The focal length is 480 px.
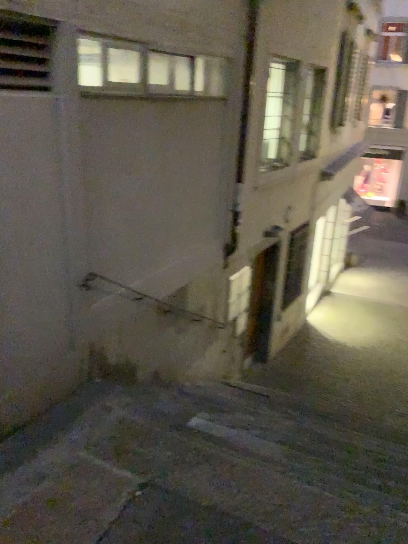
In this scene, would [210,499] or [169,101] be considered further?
[169,101]

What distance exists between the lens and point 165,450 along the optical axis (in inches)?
76.9

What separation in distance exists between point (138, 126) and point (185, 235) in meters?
1.28

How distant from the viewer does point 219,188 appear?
4933 mm

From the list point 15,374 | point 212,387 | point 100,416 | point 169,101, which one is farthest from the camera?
point 212,387

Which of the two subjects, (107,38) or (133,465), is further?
(107,38)

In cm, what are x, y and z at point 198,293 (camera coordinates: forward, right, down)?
(489, -5, 22)

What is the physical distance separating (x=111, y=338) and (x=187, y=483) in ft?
6.74

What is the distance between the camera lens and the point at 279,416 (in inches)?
157

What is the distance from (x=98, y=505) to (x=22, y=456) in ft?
4.45

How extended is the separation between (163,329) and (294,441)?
1721mm

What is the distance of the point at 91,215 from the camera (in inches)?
128

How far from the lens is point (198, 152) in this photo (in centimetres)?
439

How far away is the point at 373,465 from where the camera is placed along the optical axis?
2842mm

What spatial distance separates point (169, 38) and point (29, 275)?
204 centimetres

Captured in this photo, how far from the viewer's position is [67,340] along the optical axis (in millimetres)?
3265

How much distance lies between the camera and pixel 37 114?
2657 mm

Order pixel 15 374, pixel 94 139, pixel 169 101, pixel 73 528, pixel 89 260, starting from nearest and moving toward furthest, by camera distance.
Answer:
pixel 73 528
pixel 15 374
pixel 94 139
pixel 89 260
pixel 169 101

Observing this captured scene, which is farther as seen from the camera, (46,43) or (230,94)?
(230,94)

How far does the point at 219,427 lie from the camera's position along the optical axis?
2853mm

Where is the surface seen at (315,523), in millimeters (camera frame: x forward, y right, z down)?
(1639, 383, 867)

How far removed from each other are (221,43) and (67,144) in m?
2.11

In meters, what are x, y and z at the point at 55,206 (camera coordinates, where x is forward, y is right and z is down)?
(2.92, -0.91, -0.40)
